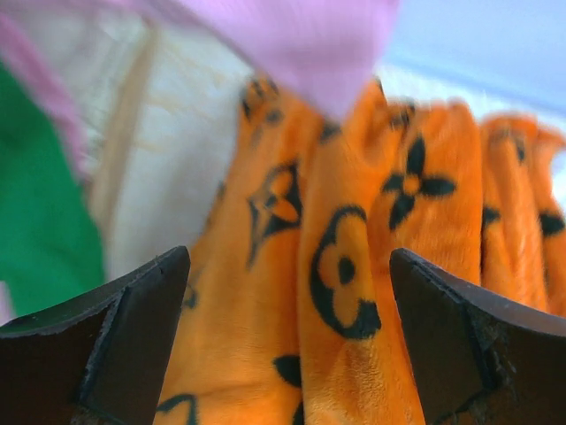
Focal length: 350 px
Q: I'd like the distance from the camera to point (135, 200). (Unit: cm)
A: 33.2 centimeters
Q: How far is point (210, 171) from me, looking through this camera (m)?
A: 0.359 meters
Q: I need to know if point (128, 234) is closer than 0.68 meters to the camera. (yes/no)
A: yes
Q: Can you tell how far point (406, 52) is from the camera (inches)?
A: 19.0 inches
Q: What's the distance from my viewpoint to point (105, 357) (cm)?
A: 8.4 centimeters
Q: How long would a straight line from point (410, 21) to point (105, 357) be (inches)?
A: 20.0 inches
